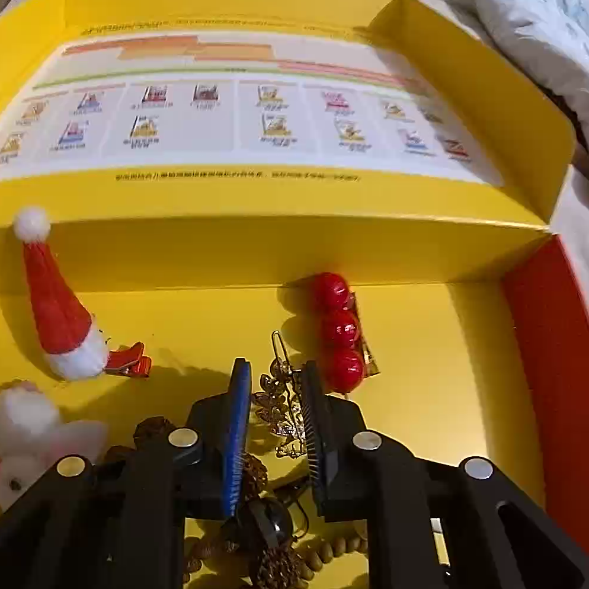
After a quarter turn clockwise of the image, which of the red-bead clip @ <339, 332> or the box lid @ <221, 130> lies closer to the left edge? the red-bead clip
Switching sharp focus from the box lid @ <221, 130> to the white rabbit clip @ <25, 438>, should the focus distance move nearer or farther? nearer
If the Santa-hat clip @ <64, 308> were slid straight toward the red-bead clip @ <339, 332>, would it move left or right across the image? right
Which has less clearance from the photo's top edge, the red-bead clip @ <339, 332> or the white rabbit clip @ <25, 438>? the red-bead clip
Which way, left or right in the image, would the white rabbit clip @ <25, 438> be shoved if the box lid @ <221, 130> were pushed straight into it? left
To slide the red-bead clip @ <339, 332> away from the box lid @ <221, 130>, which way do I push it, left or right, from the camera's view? right
